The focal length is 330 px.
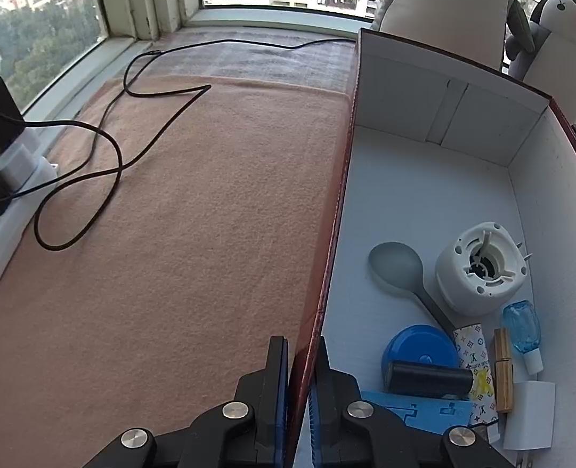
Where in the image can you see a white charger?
(529, 416)

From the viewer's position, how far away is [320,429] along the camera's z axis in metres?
0.070

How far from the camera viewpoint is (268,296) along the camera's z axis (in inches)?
8.33

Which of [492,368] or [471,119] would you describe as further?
[471,119]

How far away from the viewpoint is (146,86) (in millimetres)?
350

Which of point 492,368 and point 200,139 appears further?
point 200,139

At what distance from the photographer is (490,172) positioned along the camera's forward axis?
28.8 centimetres

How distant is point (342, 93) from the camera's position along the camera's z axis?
0.344 metres

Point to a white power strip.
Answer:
(15, 207)

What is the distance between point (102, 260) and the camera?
221mm

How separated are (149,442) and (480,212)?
0.963 feet

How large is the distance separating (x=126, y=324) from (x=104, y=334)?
1.9 centimetres

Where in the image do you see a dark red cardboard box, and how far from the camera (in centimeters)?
[441, 163], 28.8 centimeters

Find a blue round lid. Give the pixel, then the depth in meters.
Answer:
(418,346), 0.181 meters

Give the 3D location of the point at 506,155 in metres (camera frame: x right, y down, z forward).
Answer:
(0.229, -0.088, 0.284)

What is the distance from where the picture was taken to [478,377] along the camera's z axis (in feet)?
0.550

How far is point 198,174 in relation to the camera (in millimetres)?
268

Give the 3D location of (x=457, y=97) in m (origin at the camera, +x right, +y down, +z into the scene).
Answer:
(0.153, -0.128, 0.252)

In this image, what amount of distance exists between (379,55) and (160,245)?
23.3cm

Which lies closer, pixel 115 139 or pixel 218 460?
pixel 218 460

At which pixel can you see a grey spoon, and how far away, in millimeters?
(396, 264), 224 millimeters

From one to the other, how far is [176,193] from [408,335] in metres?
0.204
